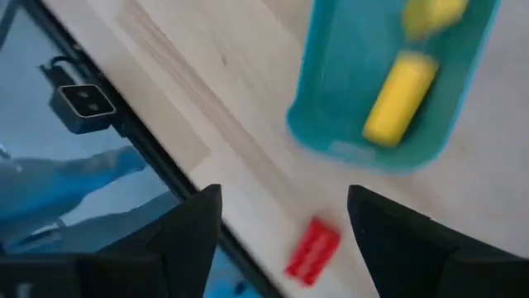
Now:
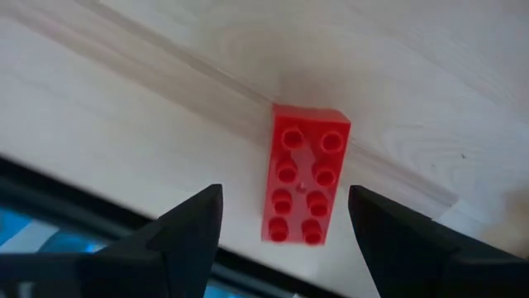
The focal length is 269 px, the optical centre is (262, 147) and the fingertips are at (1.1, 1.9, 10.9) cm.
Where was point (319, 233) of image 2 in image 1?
[312, 278]
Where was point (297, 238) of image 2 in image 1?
[301, 276]
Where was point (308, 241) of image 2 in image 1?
[307, 280]
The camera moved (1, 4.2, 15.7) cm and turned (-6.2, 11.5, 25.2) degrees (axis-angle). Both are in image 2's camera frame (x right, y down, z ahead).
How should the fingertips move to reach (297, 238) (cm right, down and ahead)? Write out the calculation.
In image 1: (301, 276)
Lens distortion: small, but the parallax is too slight for a reliable depth
Estimated depth: about 13.0 cm
Right of the camera = (x - centre x) * depth / focal length = (297 - 262) * 13.0 / 269 = 1.7 cm
Down from the camera = (y - centre y) * depth / focal length = (238 - 147) * 13.0 / 269 = 4.4 cm
Offset = (right, down, depth) - fingertips = (1.7, 4.4, 13.0) - (1.1, 1.9, 10.9) = (0.6, 2.5, 2.1) cm
Between the fingers? no
